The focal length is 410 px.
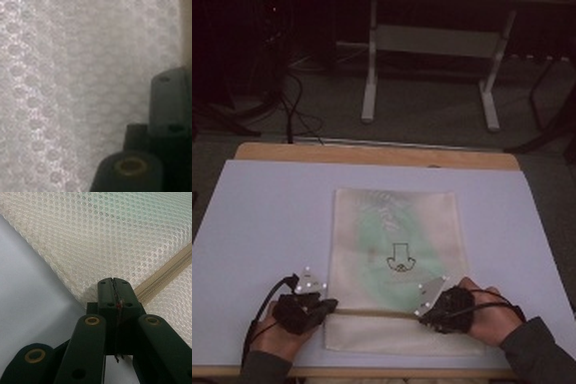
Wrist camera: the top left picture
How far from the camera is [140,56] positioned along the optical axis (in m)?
0.116

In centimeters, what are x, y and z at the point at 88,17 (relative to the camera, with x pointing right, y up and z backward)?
(-0.2, 2.4, -12.3)

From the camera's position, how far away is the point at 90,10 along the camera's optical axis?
0.405 ft

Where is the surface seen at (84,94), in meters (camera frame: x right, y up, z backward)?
(-0.003, 0.001, -0.121)

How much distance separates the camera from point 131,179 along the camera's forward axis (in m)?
0.067

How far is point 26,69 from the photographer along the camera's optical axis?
12.2cm

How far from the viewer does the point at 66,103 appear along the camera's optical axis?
0.398ft

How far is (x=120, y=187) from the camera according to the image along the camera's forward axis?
0.217ft

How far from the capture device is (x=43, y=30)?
123 millimetres

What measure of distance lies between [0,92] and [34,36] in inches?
0.75

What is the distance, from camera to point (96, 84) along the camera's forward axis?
12.2 cm

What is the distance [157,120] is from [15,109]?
5.6 cm

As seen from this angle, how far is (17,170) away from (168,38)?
0.190ft

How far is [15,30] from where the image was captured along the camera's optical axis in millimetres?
123

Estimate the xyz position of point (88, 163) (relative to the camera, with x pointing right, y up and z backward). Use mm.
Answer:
(-2, -19, -118)
